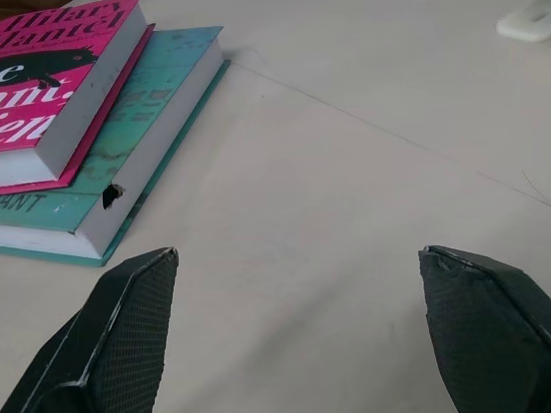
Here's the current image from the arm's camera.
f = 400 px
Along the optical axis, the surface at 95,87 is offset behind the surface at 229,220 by 38 mm.
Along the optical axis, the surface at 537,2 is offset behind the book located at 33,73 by 68 mm.
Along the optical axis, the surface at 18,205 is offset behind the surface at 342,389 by 75 mm.
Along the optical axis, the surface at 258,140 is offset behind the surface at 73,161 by 40 mm.
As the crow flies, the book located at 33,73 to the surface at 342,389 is 282 mm.
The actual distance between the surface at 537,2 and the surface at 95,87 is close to 359 mm.
